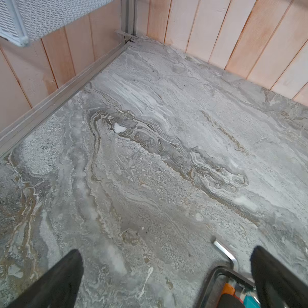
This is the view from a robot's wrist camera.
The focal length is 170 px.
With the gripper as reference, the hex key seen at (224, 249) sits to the right.
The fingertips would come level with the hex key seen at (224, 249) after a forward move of 0.09 m.
